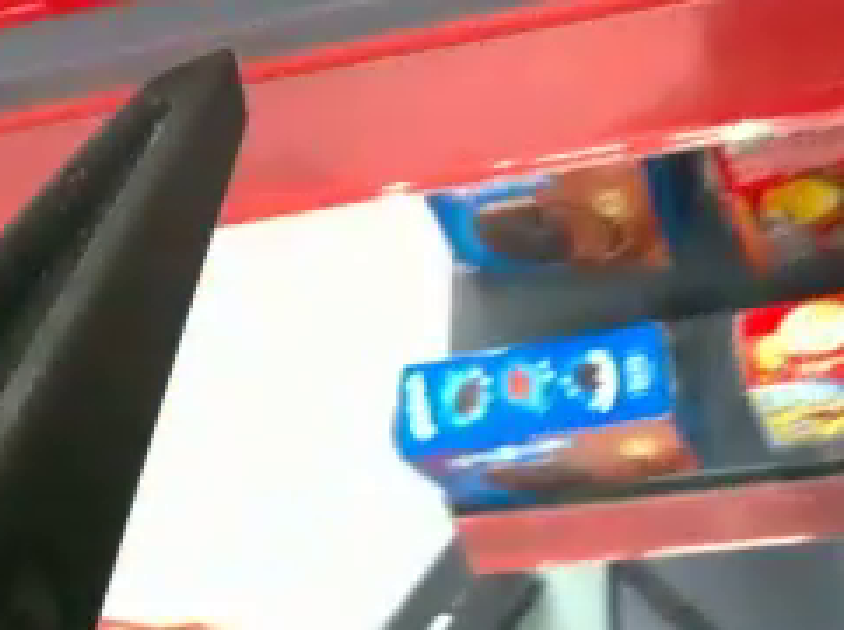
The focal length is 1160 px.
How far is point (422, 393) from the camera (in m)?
0.549
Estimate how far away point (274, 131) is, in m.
0.252
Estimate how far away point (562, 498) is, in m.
0.584
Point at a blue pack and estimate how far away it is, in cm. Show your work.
Position in the image: (534, 418)
Edge pixels: (399, 444), (678, 394)
Size in the image = sqrt((678 - 399)**2 + (444 - 394)**2) = 283 px
Physical size ~ 13.4 cm
Distance from the camera = focal length * physical size / size in the image = 1160 * 13.4 / 283 = 54.9 cm
